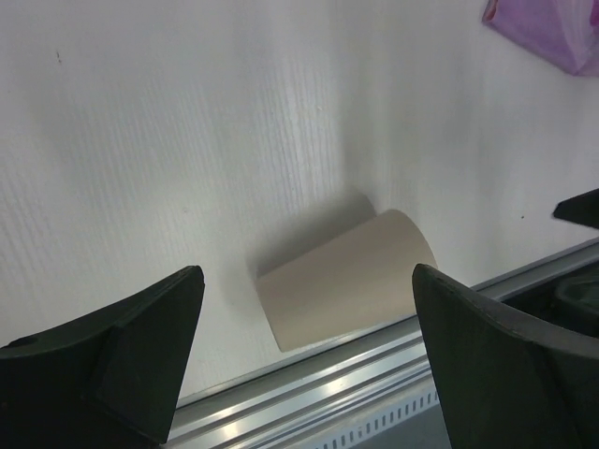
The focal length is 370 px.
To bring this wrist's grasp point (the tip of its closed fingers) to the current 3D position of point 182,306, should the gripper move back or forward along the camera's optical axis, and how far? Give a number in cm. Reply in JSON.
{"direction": "back", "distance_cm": 2.3}

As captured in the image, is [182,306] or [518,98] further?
[518,98]

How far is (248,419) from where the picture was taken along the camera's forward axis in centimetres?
35.3

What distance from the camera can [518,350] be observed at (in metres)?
0.07

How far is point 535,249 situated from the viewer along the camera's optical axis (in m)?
0.45

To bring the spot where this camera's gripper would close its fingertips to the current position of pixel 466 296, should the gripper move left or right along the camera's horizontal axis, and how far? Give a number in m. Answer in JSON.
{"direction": "right", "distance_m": 0.046}

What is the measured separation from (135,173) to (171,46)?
84 millimetres

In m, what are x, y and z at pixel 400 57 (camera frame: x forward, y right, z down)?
(0.285, 0.075, -0.132)

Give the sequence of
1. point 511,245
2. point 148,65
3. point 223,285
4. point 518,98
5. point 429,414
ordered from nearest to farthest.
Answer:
point 148,65 → point 223,285 → point 518,98 → point 511,245 → point 429,414

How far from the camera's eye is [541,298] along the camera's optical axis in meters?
0.47

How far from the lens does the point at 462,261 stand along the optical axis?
0.39 meters

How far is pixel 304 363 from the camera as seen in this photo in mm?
367

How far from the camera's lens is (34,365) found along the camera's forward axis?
0.06 metres

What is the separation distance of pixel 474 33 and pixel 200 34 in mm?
224

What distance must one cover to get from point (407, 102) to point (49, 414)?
0.992ft

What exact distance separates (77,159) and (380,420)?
1.352 feet

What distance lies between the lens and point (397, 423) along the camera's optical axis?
1.460 feet

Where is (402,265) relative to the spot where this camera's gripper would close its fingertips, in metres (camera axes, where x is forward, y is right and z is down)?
(0.107, 0.068, 0.009)

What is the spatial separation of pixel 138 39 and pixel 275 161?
0.382ft

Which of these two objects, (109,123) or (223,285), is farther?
(223,285)

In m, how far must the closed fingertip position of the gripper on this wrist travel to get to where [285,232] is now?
0.15

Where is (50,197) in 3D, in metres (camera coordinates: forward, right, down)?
(0.225, -0.158, -0.017)

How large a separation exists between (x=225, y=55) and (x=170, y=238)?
13.2 cm

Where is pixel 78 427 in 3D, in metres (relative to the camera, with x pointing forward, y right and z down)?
(0.072, -0.045, 0.040)

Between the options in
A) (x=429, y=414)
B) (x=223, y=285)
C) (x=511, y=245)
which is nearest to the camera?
(x=223, y=285)

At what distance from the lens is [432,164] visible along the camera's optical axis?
335 mm

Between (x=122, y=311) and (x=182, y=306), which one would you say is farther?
(x=182, y=306)
